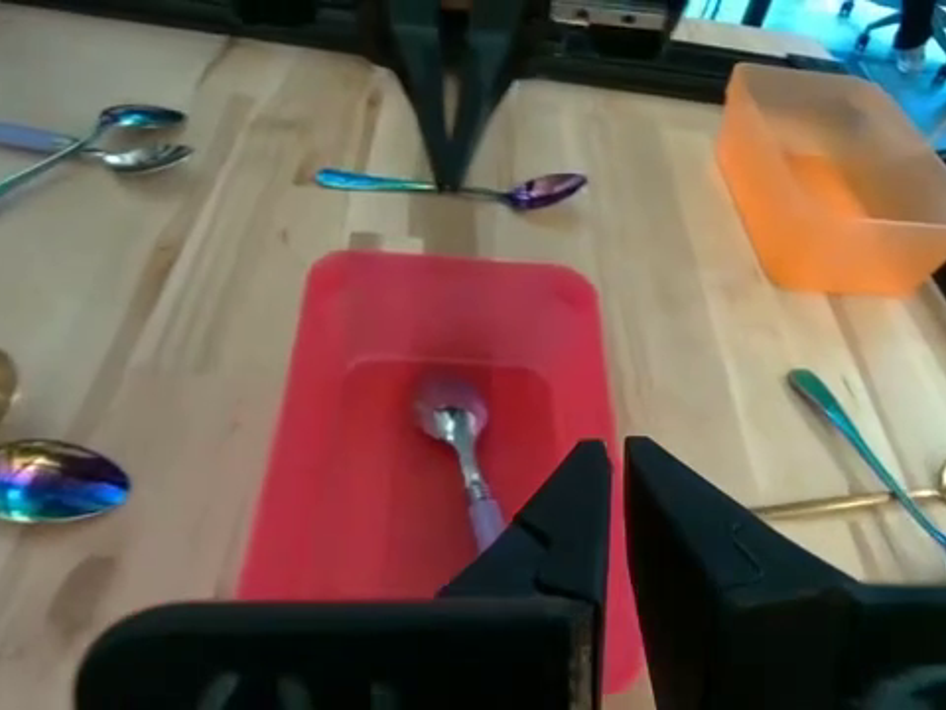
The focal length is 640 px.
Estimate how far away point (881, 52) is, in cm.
305.1
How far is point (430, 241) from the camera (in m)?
0.40
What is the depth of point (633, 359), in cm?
36.4
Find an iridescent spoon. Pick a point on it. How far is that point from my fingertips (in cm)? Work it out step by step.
Where the fingertips would meet: at (618, 465), depth ~ 10.9 cm
Iridescent spoon: at (38, 480), depth ~ 25.0 cm
Ahead = object depth - fingertip depth = 25.0 - 10.9 = 14.1 cm
Right of the fingertips ~ -21.5 cm
Down from the fingertips ~ 3.0 cm
Straight-line distance = sqrt(ahead**2 + right**2 + down**2) = sqrt(14.1**2 + (-21.5)**2 + 3.0**2) = 25.9 cm
